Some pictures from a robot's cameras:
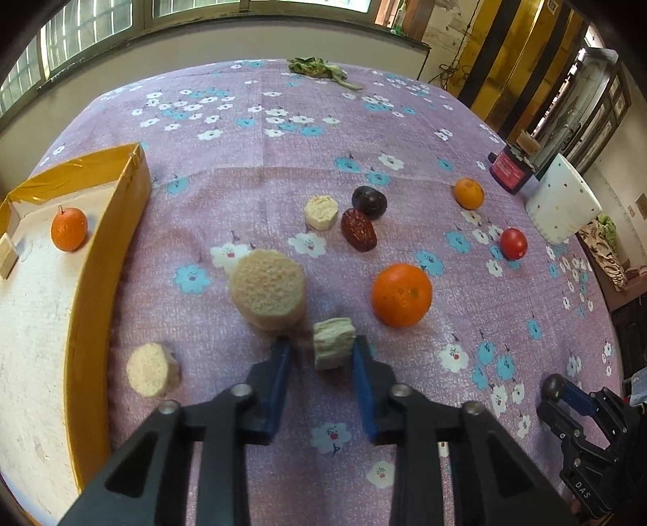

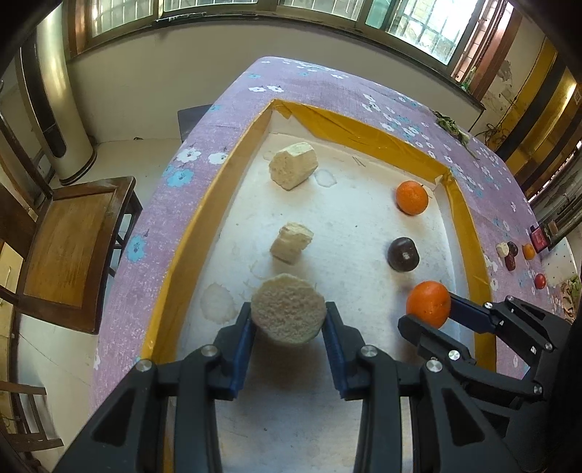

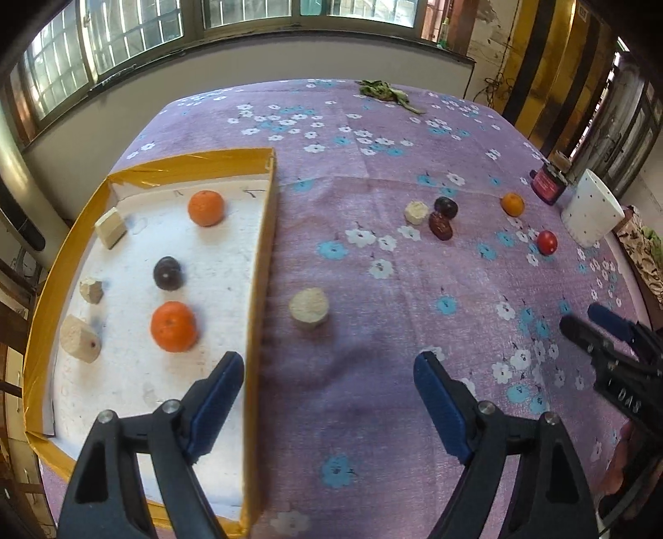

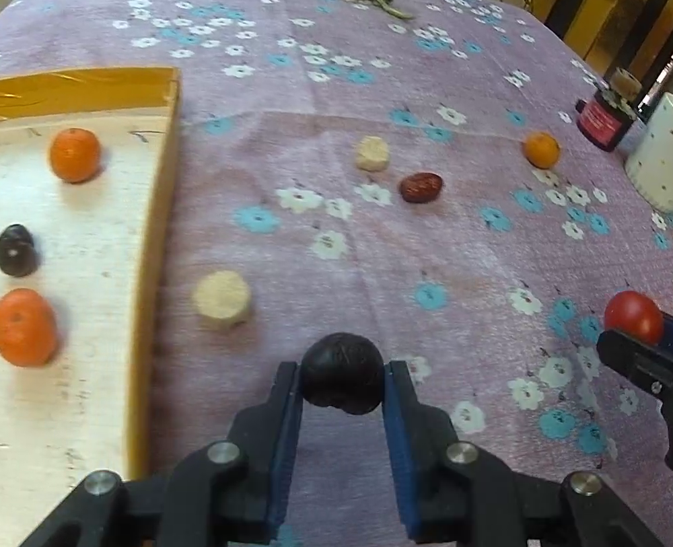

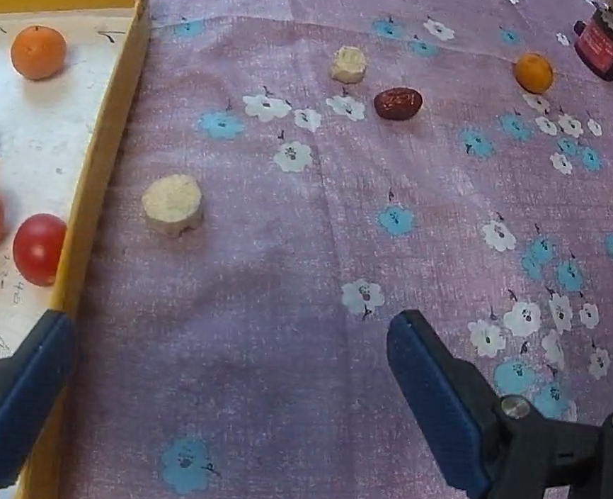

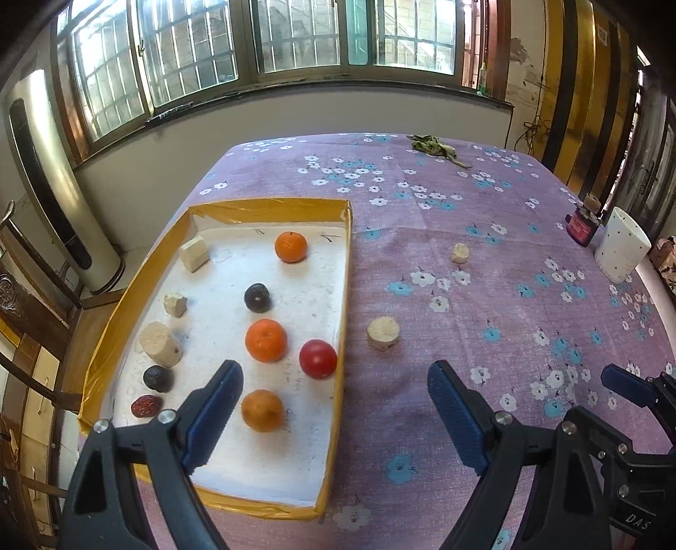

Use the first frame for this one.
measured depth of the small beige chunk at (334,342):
11.3 centimetres
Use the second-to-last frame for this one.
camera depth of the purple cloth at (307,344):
18.6 centimetres
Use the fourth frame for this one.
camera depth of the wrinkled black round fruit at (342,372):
11.4 centimetres
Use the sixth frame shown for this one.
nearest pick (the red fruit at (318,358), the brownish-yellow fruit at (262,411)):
the brownish-yellow fruit
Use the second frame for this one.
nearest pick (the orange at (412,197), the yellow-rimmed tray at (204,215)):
the yellow-rimmed tray
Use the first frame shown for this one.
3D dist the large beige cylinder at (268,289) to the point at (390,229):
10.7 centimetres
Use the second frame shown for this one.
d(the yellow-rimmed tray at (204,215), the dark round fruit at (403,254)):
14.3 centimetres
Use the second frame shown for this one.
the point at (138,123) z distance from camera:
110.0 centimetres
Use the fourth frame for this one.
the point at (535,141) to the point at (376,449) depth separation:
13.5 centimetres
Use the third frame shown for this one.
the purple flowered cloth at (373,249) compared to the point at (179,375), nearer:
the point at (179,375)
